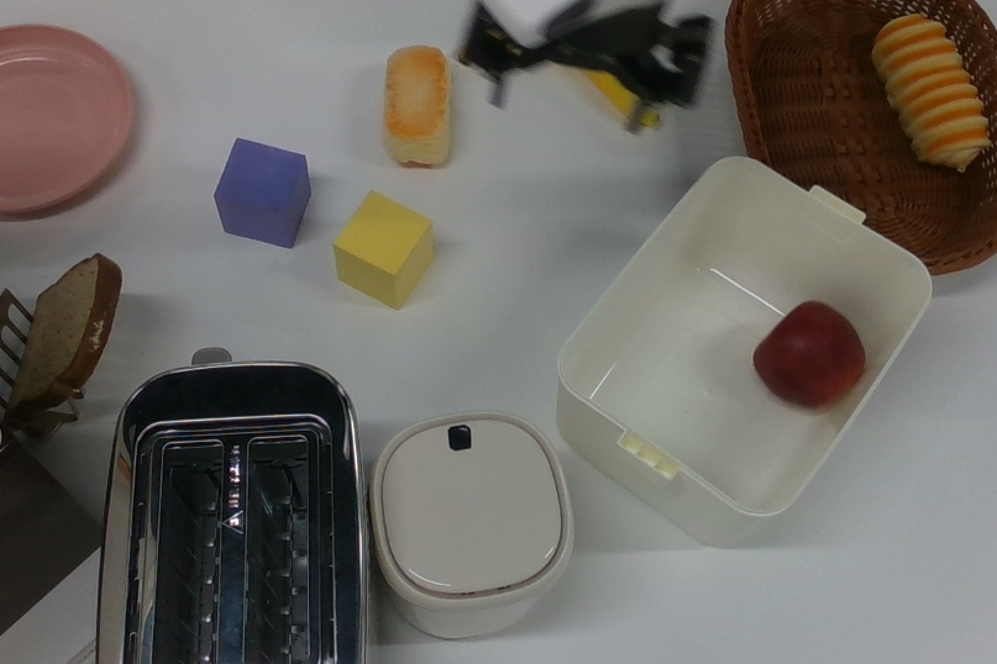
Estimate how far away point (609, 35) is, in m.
0.600
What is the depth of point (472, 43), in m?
0.669
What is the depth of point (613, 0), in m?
0.552
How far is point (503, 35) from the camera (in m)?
0.691
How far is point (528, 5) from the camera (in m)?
0.530
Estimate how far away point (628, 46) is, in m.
0.613
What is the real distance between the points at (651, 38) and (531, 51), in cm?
7.2
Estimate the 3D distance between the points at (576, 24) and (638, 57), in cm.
7.2
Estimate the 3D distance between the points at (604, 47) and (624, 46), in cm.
1.2
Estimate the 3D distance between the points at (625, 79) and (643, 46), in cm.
2.8
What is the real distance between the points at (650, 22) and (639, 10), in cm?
2.4
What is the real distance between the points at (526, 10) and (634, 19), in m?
0.085
